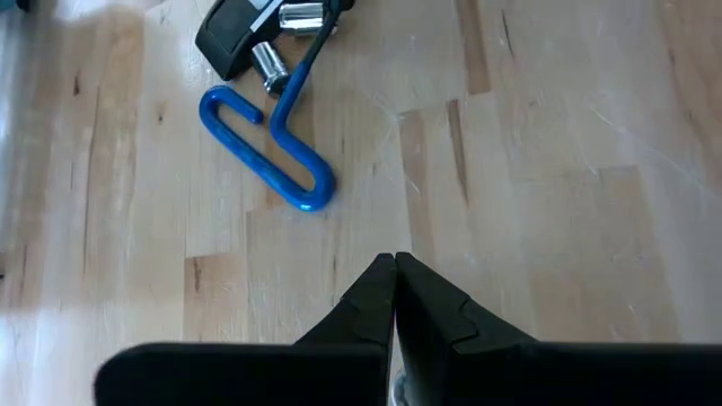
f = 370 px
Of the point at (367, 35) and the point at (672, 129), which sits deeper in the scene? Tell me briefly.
The point at (367, 35), it's more distant.
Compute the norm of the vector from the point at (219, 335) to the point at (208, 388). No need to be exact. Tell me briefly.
They're about 17 cm apart.
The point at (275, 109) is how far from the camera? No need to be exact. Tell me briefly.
The point at (275, 109) sits about 19 cm away.
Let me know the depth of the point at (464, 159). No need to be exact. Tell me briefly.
Depth: 16 cm.
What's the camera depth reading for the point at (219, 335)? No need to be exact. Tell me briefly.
It's about 19 cm away.
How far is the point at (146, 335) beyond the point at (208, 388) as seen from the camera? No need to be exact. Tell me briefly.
Estimated 17 cm.
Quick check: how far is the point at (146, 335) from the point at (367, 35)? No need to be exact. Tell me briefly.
Approximately 20 cm.
